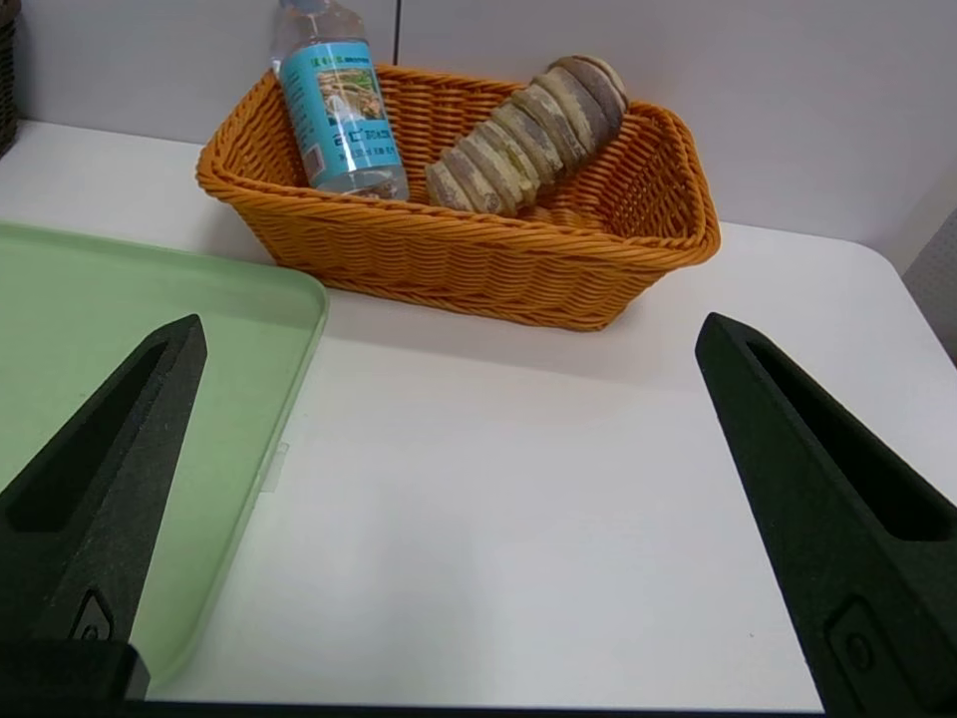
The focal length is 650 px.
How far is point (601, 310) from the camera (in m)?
0.394
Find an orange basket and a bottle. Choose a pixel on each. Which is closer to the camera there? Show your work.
Orange basket: pixel (553, 267), depth ≈ 35.4 cm
Bottle: pixel (323, 66), depth ≈ 40.6 cm
Comparison: 35.4 < 40.6
Closer to the camera: orange basket
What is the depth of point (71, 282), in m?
0.419
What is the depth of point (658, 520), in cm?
32.4
